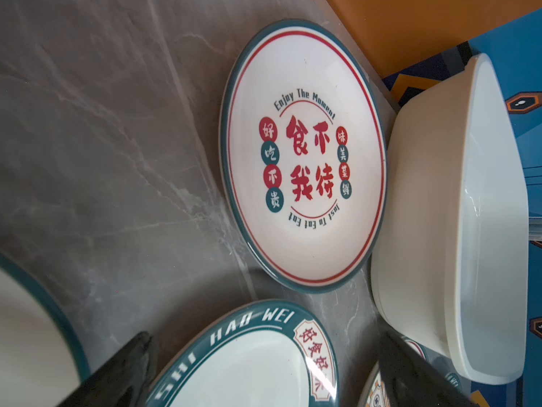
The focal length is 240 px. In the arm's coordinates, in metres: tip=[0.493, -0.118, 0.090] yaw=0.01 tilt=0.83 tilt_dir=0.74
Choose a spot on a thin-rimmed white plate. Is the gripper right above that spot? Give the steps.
Thin-rimmed white plate: pixel (0, 332)
Where the gripper would land: (188, 299)
Offset right in the picture ≈ -0.079 m
Offset up in the picture ≈ 0.003 m
Picture right, in the arm's axes = (cos(yaw), sin(yaw)) = (cos(0.01), sin(0.01)) = (1.000, 0.010)
Picture up, in the arm's axes = (-sin(yaw), cos(yaw)) = (-0.010, 1.000)
Move = offset right * picture right + offset up * picture up = -0.079 * (1.000, 0.010) + 0.003 * (-0.010, 1.000) = (-0.079, 0.002) m
Goal = tip + move = (0.493, -0.118) + (-0.079, 0.002) = (0.414, -0.116) m
Distance to move = sqrt((-0.079)^2 + 0.002^2) = 0.079 m
Lined up (within 0.02 m)? 0.079 >= 0.02, so no
